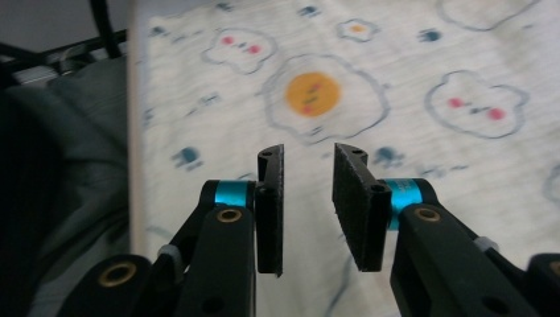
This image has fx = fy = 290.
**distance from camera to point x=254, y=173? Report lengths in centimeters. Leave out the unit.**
17

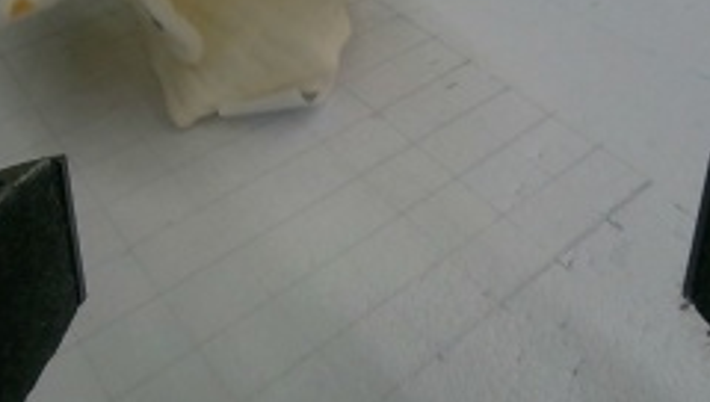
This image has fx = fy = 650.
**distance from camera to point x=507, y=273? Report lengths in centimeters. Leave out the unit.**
19

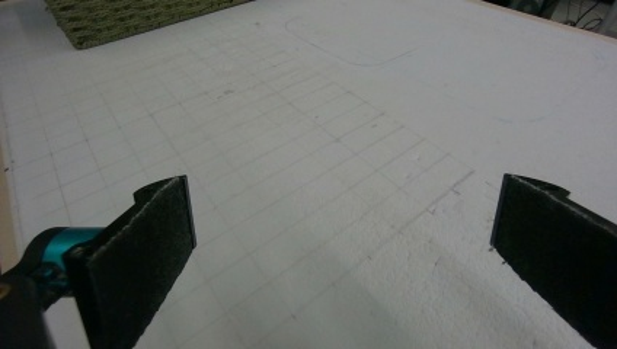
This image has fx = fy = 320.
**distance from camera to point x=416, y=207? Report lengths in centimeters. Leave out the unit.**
18

